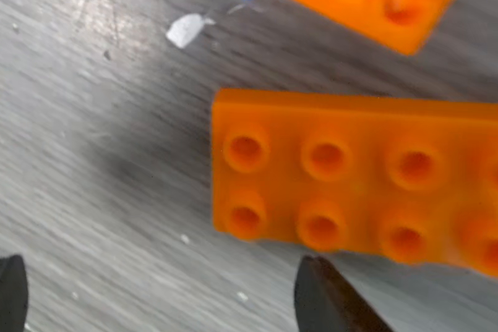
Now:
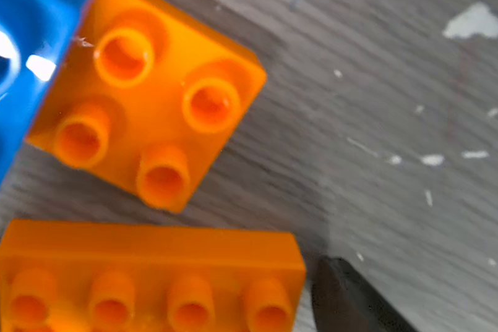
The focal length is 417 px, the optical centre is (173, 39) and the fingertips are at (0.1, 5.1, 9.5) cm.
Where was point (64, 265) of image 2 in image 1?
[277, 118]
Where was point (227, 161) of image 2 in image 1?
[456, 14]
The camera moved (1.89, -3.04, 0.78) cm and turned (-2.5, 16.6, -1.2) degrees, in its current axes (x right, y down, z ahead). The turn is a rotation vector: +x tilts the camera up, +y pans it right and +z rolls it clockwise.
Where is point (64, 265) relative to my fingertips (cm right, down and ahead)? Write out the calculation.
Match in image 1: (277, 118)
Lens distortion: small
Corrected for the turn = (277, 118) rotated by (2.5, -16.6, 1.2) degrees = (152, 98)
Shift in y = 98 - 265 = -167 px
Pixels from centre = 98 - 39 = 59 px
Depth = (focal length * move down - pixels from centre * move ahead) / shift = (417 * (-3.04) - 59 * 0.78) / (-167) = (-1267.68 - 46.02) / (-167) = -1313.7 / (-167) = 7.9 cm
Right of the camera ~ -2.1 cm
Down from the camera ~ 4.0 cm
From the fingertips = (right, down, depth) - fingertips = (-2.1, 4.0, 7.9) - (0.1, 5.1, 9.5) = (-2.2, -1.1, -1.6) cm
Between the fingers? maybe
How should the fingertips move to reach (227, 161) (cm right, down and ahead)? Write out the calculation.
Match in image 1: (456, 14)
Lens distortion: small
Corrected for the turn = (456, 14) rotated by (2.5, -16.6, 1.2) degrees = (306, 4)
Shift in y = 4 - 161 = -157 px
Pixels from centre = 4 - 39 = -35 px
Depth = (focal length * move down - pixels from centre * move ahead) / shift = (417 * (-3.04) - (-35) * 0.78) / (-157) = (-1267.68 - (-27.3)) / (-157) = -1240.38 / (-157) = 7.9 cm
Right of the camera ~ 1.0 cm
Down from the camera ~ 2.1 cm
From the fingertips = (right, down, depth) - fingertips = (1.0, 2.1, 7.9) - (0.1, 5.1, 9.5) = (0.9, -3.0, -1.6) cm
Between the fingers? no
